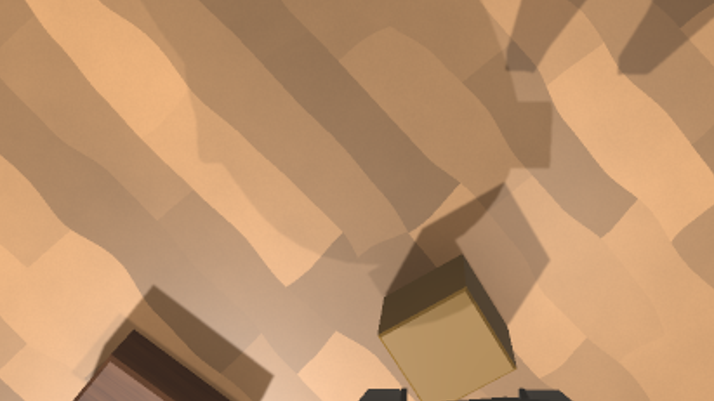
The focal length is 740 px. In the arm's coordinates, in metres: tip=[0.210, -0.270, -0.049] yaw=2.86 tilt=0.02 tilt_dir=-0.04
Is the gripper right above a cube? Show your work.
Cube: pixel (445, 334)
Where the gripper would land: (456, 307)
Gap right in the picture ≈ -0.003 m
Gap up in the picture ≈ -0.008 m
Picture right, in the arm's axes = (cos(yaw), sin(yaw)) = (cos(2.86), sin(2.86)) = (-0.961, 0.278)
Picture up, in the arm's axes = (-sin(yaw), cos(yaw)) = (-0.278, -0.961)
Move = gap right · picture right + gap up · picture up = -0.003 · (-0.961, 0.278) + (-0.008) · (-0.278, -0.961) = (0.005, 0.007) m
Goal = tip + move = (0.210, -0.270) + (0.005, 0.007) = (0.215, -0.263) m
Length of the move = √(0.005² + 0.007²) = 0.009 m
Lined up (within 0.02 m)? 0.009 < 0.02, so yes
